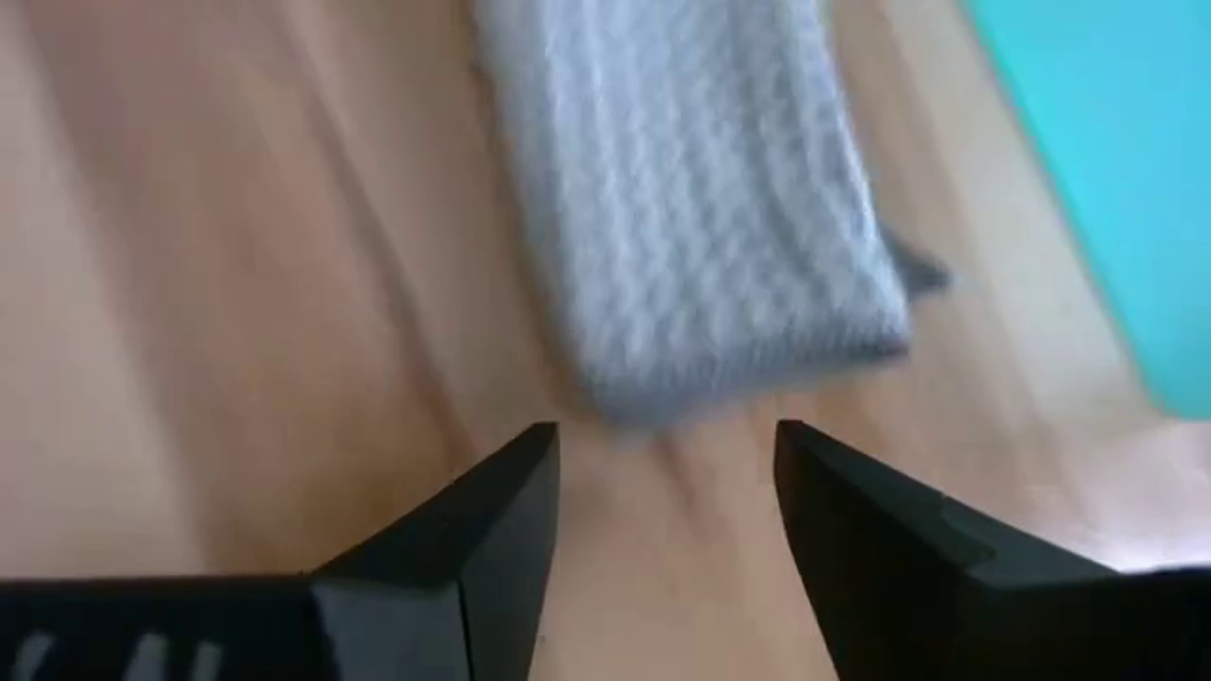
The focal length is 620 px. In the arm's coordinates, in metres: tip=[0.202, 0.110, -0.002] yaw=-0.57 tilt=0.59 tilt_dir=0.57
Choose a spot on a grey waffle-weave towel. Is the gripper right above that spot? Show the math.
Grey waffle-weave towel: at (663, 318)
Going straight down, the gripper lands at: (650, 446)
Error right in the image ≈ 0.001 m
Error up in the image ≈ 0.024 m
Image right, in the arm's axes = (cos(yaw), sin(yaw)) = (cos(-0.57), sin(-0.57)) = (0.842, -0.540)
Image up, in the arm's axes = (-sin(yaw), cos(yaw)) = (0.540, 0.842)
Move = error right × image right + error up × image up = 0.001 × (0.842, -0.540) + 0.024 × (0.540, 0.842) = (0.014, 0.020) m
Target = tip + move = (0.202, 0.110) + (0.014, 0.020) = (0.216, 0.130) m
Length of the move = √(0.014² + 0.020²) = 0.024 m
Lined up (within 0.02 m)? 0.024 ≥ 0.02, so no
